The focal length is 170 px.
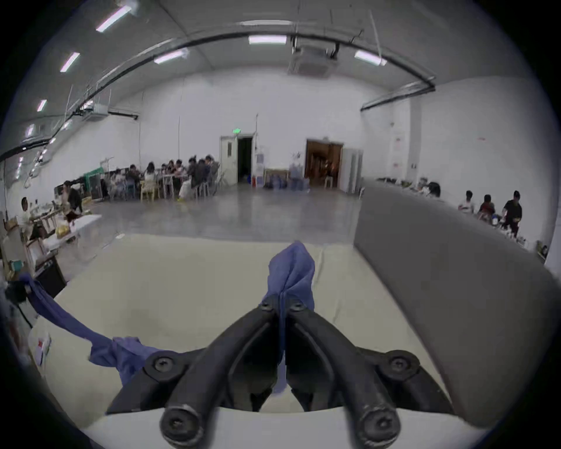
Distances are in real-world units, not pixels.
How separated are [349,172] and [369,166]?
1624mm

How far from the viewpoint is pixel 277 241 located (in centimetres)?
233.0

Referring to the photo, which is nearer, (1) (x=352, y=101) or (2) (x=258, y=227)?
(2) (x=258, y=227)

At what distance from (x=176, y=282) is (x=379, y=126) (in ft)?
28.200

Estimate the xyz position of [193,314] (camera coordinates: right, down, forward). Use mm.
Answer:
(-363, 378, 567)

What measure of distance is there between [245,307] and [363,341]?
507 mm

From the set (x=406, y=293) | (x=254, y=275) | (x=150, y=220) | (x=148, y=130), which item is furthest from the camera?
(x=148, y=130)

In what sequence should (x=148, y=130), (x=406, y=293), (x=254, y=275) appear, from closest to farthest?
(x=406, y=293) → (x=254, y=275) → (x=148, y=130)

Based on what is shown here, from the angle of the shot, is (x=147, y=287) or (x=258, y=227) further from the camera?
(x=258, y=227)

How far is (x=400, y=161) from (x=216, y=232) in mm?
7444

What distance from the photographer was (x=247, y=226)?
278.1 cm

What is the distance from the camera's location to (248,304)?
66.4cm

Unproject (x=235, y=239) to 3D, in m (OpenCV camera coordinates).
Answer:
(-0.641, 0.212, 2.329)

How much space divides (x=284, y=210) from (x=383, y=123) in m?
6.571

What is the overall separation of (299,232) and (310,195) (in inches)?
126.73

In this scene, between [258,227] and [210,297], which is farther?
[258,227]

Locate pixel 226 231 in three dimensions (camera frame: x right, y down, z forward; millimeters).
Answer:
(-860, 113, 2547)

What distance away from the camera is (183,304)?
610 millimetres

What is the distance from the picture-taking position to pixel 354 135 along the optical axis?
19.699 ft

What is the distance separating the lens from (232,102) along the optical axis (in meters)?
5.332

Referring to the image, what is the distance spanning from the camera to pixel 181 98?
16.291 ft

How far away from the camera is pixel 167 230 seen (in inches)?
94.04

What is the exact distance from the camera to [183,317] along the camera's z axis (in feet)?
1.791
